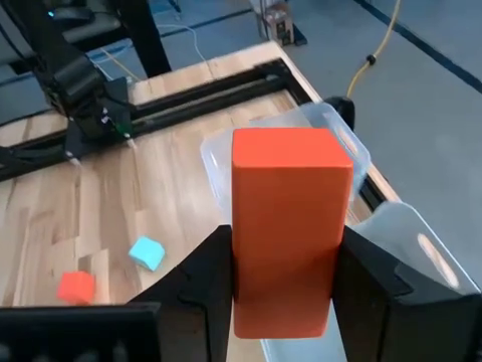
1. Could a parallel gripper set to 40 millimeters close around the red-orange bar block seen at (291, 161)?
Yes.
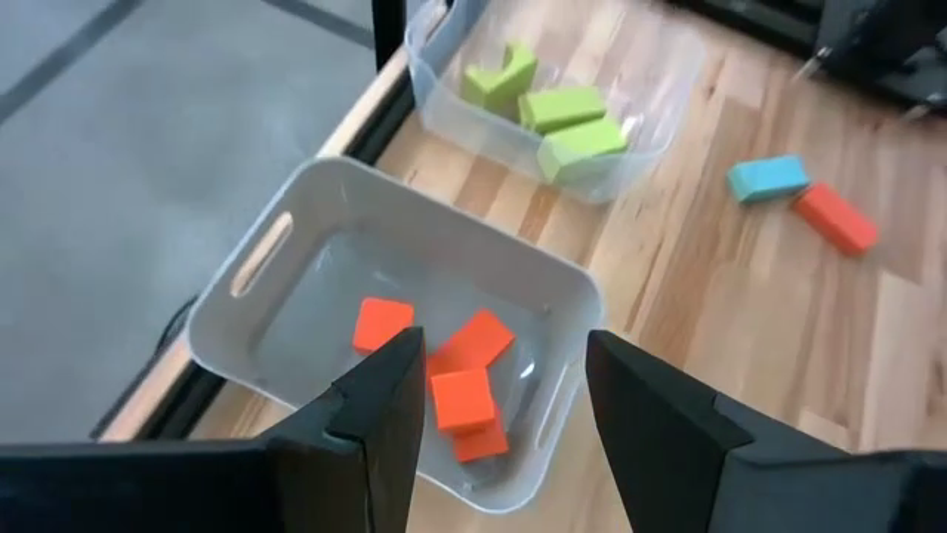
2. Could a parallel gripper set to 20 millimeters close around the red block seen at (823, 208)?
No.
